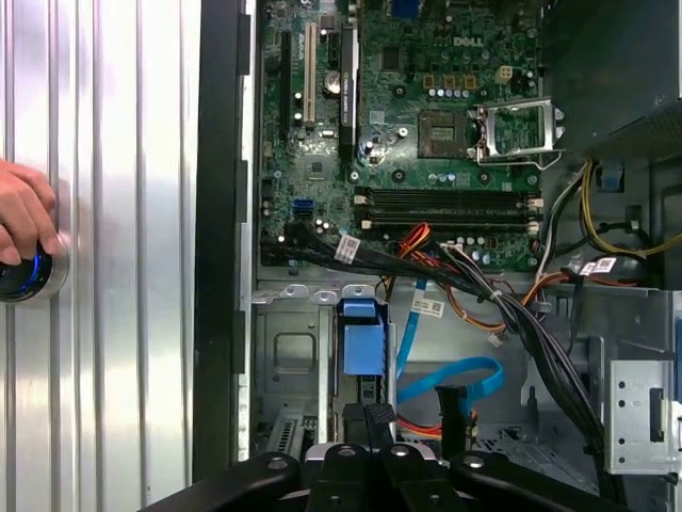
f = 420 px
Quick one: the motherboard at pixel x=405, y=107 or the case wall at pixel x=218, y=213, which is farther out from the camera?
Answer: The motherboard.
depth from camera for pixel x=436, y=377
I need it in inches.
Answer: Roughly 11 in.
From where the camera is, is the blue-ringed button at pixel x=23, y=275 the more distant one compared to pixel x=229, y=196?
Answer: Yep.
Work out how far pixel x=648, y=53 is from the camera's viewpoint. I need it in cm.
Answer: Roughly 25 cm.
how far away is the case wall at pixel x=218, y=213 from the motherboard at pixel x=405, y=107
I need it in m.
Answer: Roughly 0.23 m.
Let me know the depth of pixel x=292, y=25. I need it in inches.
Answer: Roughly 15 in.
